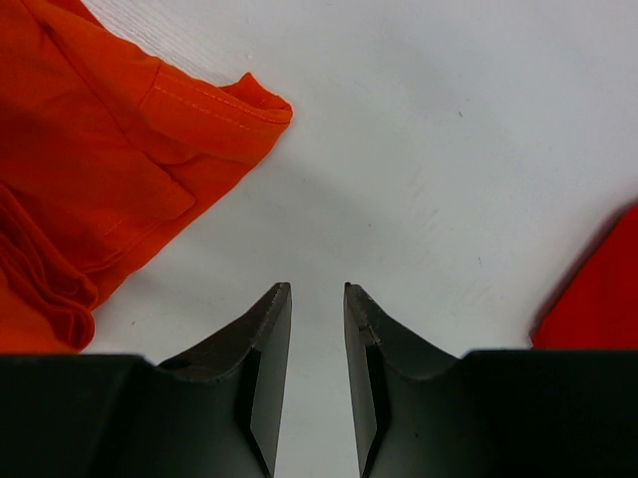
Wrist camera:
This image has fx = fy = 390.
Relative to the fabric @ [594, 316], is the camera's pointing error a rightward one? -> No
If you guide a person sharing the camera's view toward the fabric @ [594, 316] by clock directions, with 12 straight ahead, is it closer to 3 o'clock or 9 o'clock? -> 3 o'clock
